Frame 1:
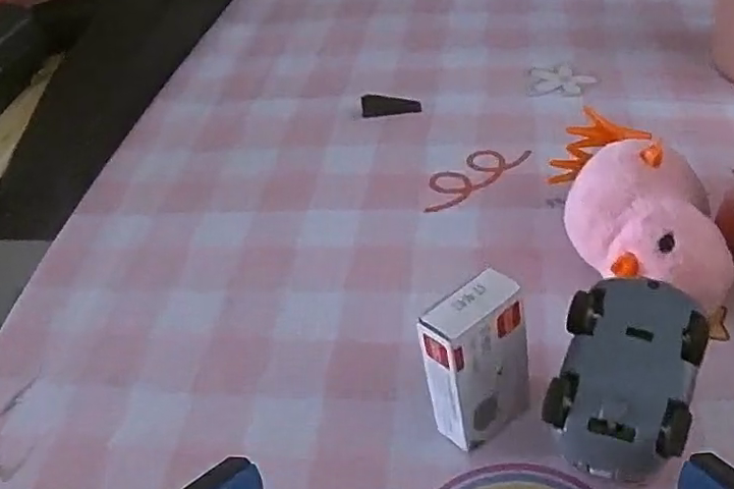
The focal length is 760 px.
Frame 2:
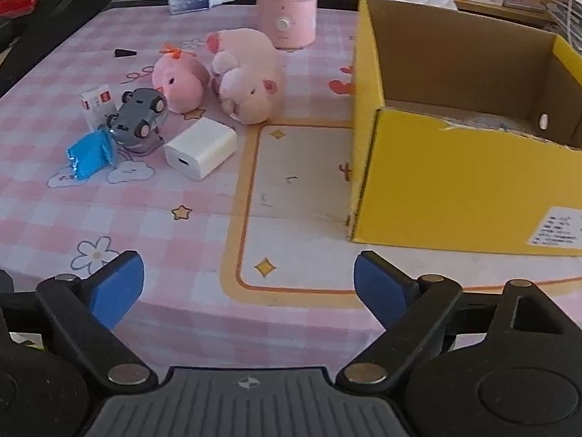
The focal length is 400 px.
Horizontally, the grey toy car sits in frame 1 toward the right.
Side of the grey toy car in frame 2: left.
